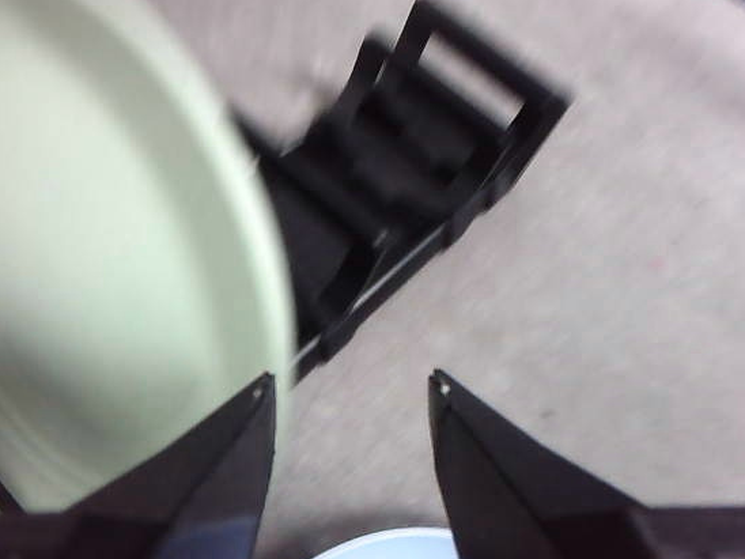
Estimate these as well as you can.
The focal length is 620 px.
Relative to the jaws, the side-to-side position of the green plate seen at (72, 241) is 9.3 cm to the left.
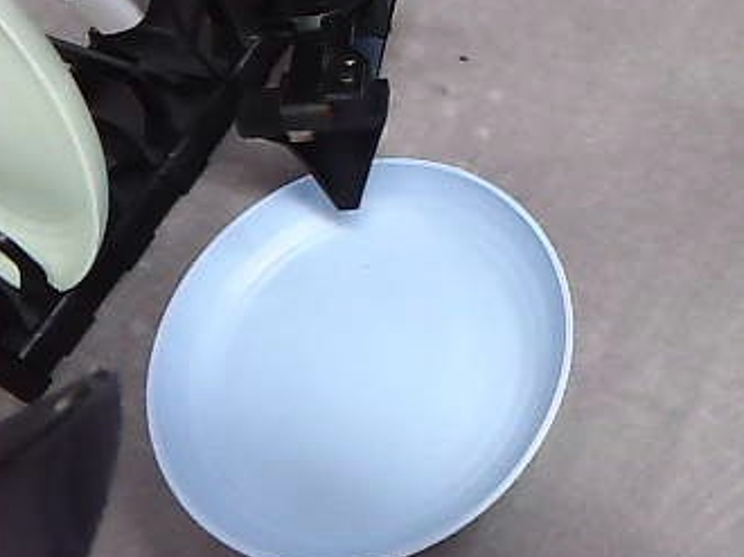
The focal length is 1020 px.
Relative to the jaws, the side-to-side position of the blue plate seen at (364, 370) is 4.5 cm to the left.
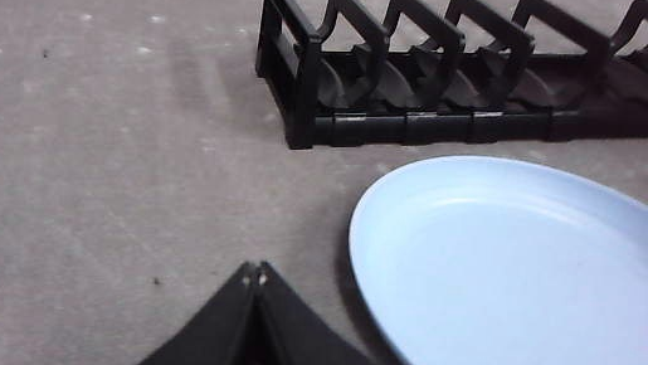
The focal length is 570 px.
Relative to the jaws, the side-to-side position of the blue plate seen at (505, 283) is 12.7 cm to the right.
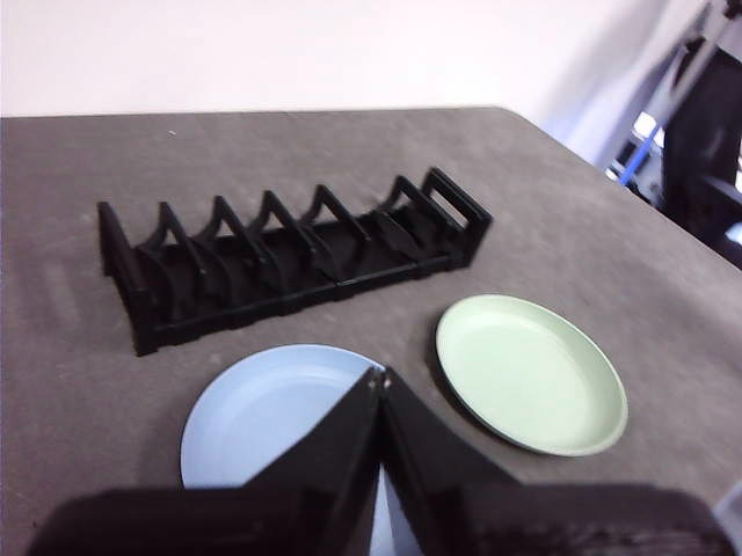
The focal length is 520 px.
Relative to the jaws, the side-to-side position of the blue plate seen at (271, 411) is 9.0 cm to the left.
